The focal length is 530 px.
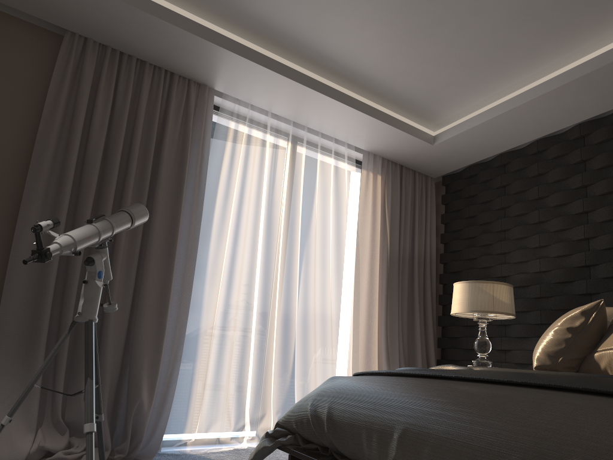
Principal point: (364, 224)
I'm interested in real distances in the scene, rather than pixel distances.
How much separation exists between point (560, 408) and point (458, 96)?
3121mm

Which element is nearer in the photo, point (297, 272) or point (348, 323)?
point (297, 272)

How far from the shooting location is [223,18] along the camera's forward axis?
3345mm

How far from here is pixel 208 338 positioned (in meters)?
3.57

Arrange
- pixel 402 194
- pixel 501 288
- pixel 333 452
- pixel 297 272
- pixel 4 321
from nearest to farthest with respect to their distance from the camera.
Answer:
pixel 333 452 < pixel 4 321 < pixel 501 288 < pixel 297 272 < pixel 402 194

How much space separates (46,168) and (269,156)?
160 cm

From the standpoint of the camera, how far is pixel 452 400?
5.41 ft

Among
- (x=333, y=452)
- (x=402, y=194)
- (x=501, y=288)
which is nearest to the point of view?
(x=333, y=452)

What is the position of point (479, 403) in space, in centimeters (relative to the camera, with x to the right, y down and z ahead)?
(34, 53, 156)

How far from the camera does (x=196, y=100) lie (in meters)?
3.80

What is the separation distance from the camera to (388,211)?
4.85 meters

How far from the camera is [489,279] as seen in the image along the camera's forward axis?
14.8 feet

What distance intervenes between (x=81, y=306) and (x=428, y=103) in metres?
2.91

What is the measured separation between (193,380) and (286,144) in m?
1.91

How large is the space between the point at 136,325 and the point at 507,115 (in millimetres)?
2952

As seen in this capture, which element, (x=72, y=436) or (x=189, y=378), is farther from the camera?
(x=189, y=378)

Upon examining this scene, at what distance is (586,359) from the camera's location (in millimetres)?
2463

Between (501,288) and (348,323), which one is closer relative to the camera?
(501,288)

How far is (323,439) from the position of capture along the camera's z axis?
208 centimetres

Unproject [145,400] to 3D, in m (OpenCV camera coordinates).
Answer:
(-1.27, 1.01, 3.04)

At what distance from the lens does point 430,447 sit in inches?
61.5

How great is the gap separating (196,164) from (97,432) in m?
1.78

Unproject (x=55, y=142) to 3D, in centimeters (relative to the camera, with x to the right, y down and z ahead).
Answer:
(-183, -48, 311)
